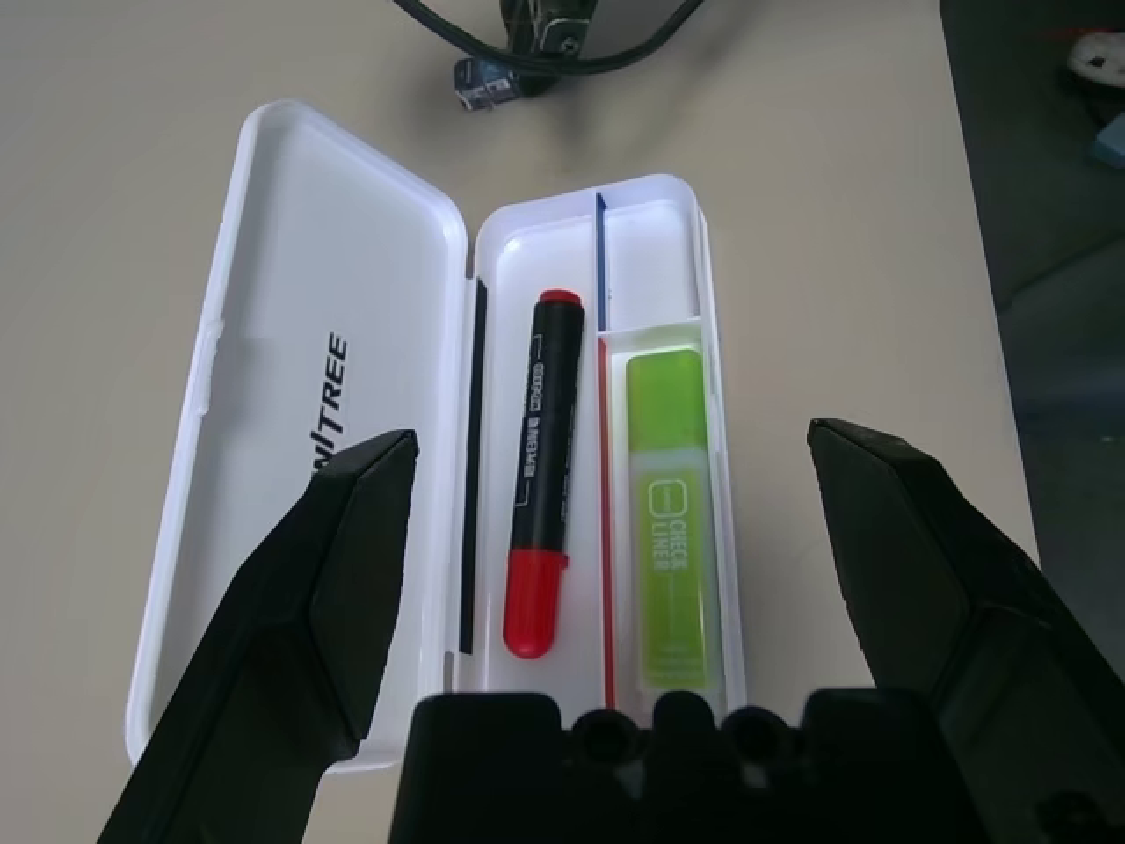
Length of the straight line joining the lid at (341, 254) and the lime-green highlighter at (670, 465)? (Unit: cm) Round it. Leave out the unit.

13

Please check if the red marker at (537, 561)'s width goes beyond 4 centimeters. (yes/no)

no

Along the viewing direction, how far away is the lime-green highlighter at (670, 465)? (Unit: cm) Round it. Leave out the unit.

23

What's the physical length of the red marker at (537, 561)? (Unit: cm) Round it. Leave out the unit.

13

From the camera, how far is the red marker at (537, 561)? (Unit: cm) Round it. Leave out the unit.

23

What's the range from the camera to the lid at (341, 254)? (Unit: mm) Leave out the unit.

228

